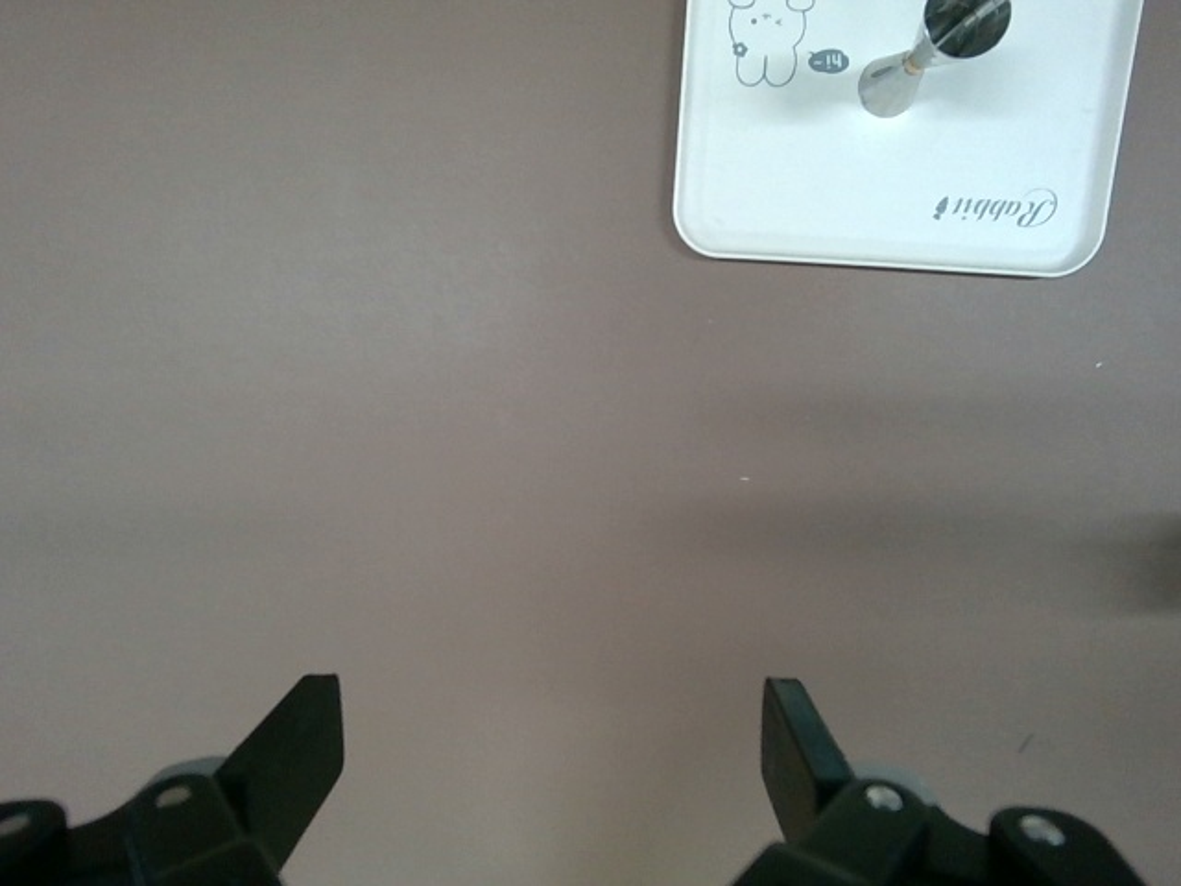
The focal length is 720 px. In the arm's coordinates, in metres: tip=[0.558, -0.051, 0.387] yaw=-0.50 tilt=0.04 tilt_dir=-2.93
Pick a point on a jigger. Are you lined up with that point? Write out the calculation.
Jigger: pixel (962, 28)
Where the gripper would land: (600, 472)
Error right in the picture ≈ 0.210 m
Error up in the picture ≈ 0.263 m
Picture right, in the arm's axes = (cos(yaw), sin(yaw)) = (cos(-0.50), sin(-0.50)) = (0.878, -0.479)
Picture up, in the arm's axes = (-sin(yaw), cos(yaw)) = (0.479, 0.878)
Move = error right × picture right + error up × picture up = 0.210 × (0.878, -0.479) + 0.263 × (0.479, 0.878) = (0.310, 0.130) m
Goal = tip + move = (0.558, -0.051) + (0.310, 0.130) = (0.868, 0.079) m
Length of the move = √(0.310² + 0.130²) = 0.336 m
Lined up (within 0.02 m)? 0.336 ≥ 0.02, so no
